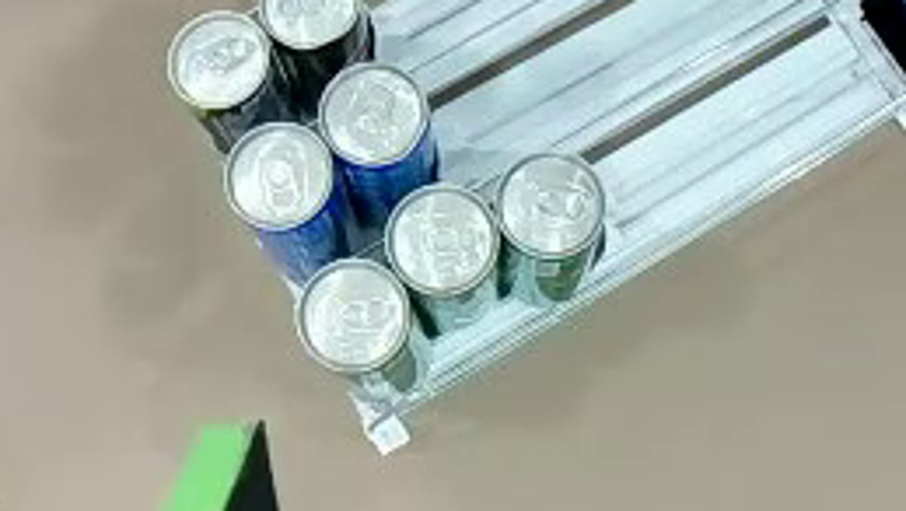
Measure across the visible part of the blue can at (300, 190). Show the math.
True size ≈ 4.7 cm
Edges: (249, 226), (332, 168)
Size in the image = √((332 - 249)² + (226 - 168)²) = 101 px
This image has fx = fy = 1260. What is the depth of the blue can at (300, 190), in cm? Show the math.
Depth = focal length × true size / size in the image = 1260 × 4.7 / 101 = 58.6 cm
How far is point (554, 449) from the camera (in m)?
0.68
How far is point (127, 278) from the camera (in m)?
0.69
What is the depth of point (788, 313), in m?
0.71
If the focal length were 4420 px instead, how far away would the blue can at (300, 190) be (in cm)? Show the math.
Depth = focal length × true size / size in the image = 4420 × 4.7 / 101 = 205.7 cm
